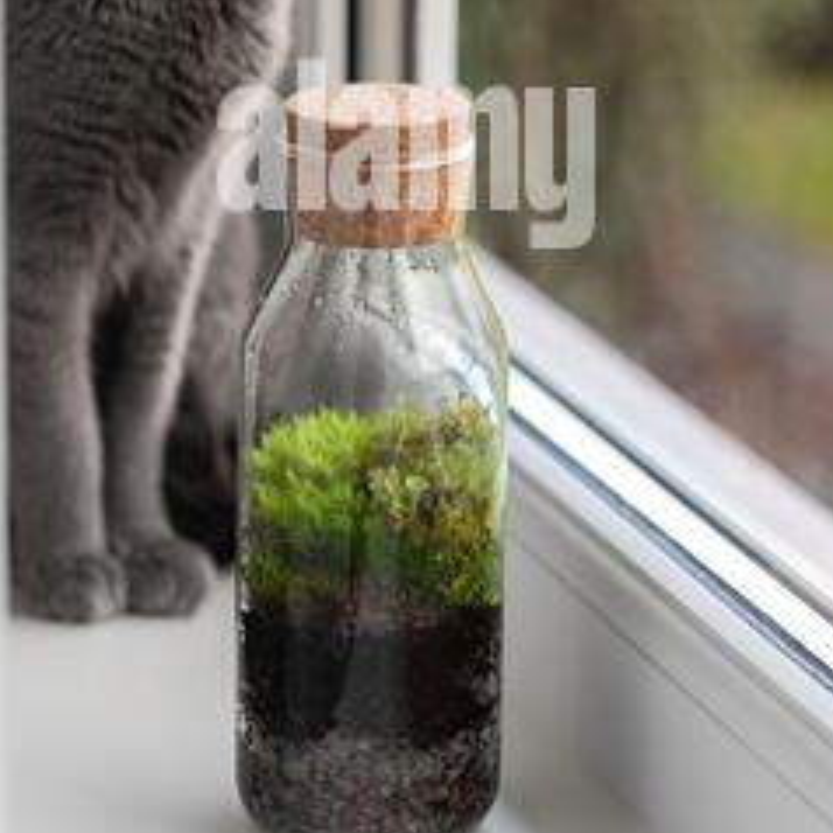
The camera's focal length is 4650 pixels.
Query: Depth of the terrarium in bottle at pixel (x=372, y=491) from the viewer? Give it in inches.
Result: Maybe 64 in.
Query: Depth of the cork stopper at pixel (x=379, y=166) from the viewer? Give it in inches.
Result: Maybe 63 in.
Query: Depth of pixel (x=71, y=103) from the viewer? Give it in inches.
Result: Maybe 69 in.
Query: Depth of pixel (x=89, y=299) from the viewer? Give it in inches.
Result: Maybe 71 in.
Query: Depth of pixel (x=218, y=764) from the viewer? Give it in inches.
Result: Maybe 68 in.
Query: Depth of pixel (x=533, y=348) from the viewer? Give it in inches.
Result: Maybe 73 in.
